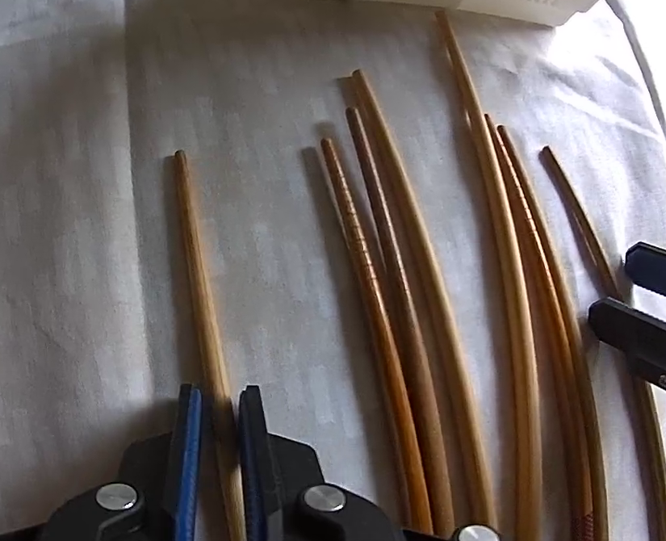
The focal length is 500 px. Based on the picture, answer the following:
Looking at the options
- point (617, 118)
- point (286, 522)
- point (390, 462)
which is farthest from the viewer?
point (617, 118)

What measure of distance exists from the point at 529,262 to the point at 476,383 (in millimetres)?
45

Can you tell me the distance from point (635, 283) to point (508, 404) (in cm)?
8.0

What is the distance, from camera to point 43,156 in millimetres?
123

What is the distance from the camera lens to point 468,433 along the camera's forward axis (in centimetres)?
14.1

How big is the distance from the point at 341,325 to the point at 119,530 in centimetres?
8.4

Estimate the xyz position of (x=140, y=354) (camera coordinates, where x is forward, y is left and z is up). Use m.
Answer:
(0.122, 0.050, -0.022)

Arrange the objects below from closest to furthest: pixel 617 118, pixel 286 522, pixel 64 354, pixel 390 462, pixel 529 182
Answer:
pixel 286 522 < pixel 64 354 < pixel 390 462 < pixel 529 182 < pixel 617 118

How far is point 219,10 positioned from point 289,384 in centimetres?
12.2

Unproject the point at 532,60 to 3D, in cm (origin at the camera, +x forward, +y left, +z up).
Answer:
(18.3, -8.7, 8.6)

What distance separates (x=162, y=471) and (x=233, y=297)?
56 mm

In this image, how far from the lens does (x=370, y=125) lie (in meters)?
0.154

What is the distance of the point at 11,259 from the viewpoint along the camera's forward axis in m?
0.116

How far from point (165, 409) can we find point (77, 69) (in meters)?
0.107

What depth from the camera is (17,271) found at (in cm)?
11.6

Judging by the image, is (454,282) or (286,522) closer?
(286,522)

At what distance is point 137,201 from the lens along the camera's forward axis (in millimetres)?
129

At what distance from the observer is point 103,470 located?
113 millimetres

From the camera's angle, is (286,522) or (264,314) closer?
(286,522)

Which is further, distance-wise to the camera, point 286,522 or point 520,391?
point 520,391

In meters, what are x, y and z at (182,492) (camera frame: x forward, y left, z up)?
(0.079, 0.025, -0.039)

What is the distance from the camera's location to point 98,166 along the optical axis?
0.128m

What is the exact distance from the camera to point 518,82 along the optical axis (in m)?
0.178
